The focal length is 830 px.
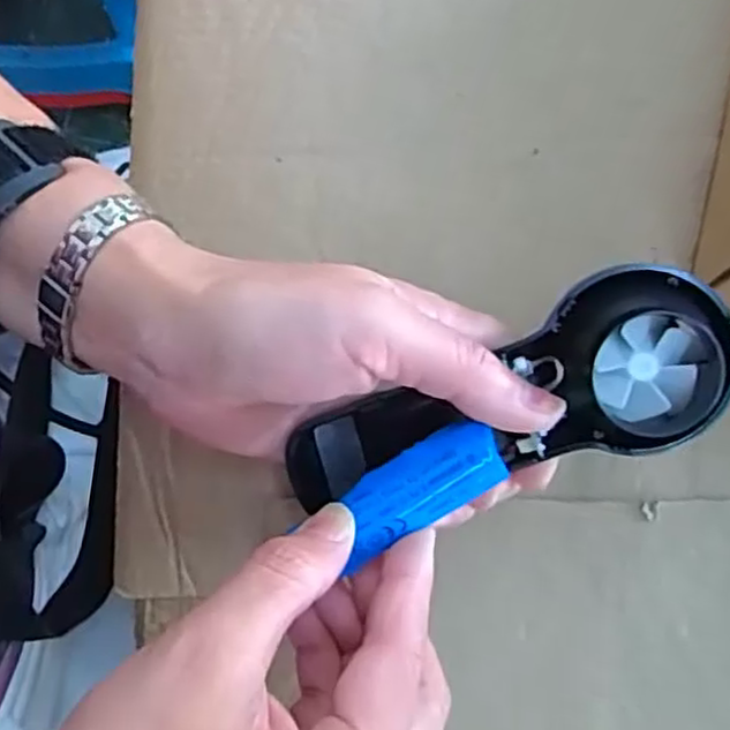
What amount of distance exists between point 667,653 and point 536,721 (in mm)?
58

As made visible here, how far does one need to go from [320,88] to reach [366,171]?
43 mm

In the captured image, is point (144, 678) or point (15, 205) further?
point (15, 205)

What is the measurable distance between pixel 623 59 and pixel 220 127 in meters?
0.184

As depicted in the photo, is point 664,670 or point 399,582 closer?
point 399,582

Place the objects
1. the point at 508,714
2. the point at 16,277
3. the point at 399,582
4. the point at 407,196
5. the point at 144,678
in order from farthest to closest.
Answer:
the point at 407,196
the point at 508,714
the point at 16,277
the point at 399,582
the point at 144,678

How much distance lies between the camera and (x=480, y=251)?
14.41 inches

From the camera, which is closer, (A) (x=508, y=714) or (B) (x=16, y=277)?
(B) (x=16, y=277)

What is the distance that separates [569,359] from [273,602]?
12.4 cm

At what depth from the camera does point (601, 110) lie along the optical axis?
37.6 cm

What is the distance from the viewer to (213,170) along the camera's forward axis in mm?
356

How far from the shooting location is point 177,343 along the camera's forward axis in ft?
0.811

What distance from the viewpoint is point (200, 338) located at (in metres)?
0.243

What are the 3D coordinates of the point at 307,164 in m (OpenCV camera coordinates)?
(-0.025, -0.087, 0.362)

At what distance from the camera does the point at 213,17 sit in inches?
14.68

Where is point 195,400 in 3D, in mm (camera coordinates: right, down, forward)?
(-54, 11, 262)

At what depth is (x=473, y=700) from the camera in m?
0.314

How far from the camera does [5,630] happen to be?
0.994ft

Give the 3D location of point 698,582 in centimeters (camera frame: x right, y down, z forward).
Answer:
(13.2, 8.6, 33.2)

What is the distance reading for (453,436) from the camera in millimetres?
260

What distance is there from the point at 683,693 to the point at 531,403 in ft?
0.504

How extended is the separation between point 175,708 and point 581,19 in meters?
0.336

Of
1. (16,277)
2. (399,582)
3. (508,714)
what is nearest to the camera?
(399,582)
